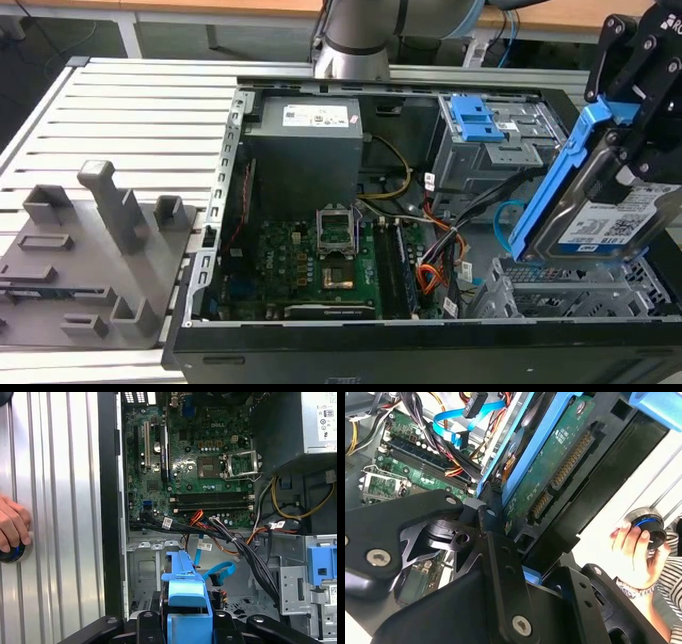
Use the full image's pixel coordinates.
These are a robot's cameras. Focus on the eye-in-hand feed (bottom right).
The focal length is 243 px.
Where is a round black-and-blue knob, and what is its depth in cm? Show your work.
Position in the image: (646, 525)
Edge pixels: (635, 509), (663, 542)
Apparent span = √((663 − 635)² + (542 − 509)²) = 43 px
Real span ≈ 7.4 cm
Depth = focal length × real span ÷ apparent span = 243 × 7.4 ÷ 43 = 41.8 cm
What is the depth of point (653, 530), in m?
0.416
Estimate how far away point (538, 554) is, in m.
0.115
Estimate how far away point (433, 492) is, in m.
0.109
